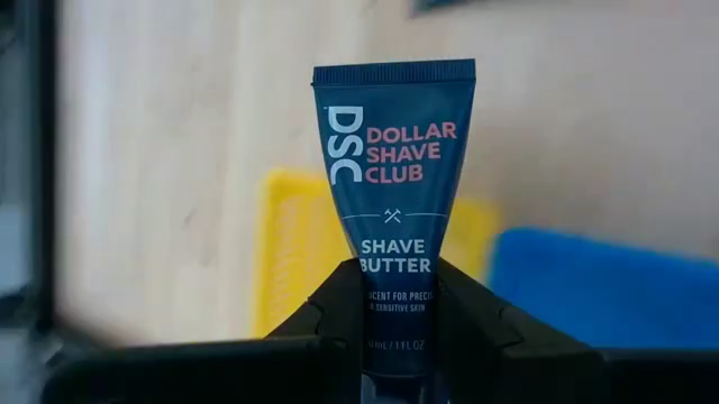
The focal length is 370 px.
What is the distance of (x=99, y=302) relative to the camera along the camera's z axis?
0.349 metres

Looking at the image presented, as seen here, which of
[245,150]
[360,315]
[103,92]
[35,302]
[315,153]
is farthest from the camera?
[35,302]

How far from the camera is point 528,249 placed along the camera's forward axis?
0.623 ft

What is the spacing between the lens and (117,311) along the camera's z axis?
34.0cm

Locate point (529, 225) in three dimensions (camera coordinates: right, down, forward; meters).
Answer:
(0.087, 0.010, 0.188)

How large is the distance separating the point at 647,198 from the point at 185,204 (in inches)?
11.57

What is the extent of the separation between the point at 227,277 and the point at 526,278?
0.209 meters

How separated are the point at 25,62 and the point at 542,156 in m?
0.408

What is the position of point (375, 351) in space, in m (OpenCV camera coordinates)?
(0.003, 0.034, 0.085)

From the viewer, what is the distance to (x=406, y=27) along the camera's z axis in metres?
0.197

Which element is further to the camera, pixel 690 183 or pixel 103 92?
pixel 103 92

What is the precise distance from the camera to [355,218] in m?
0.087

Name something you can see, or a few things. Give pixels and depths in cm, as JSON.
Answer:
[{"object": "dark shave butter tube", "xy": [392, 178], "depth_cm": 8.5}]

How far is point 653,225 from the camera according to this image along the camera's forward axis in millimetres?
167

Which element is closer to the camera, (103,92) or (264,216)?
(264,216)

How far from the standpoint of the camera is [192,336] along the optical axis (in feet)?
0.996

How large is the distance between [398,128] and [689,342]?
0.186m

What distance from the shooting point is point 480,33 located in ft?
0.602
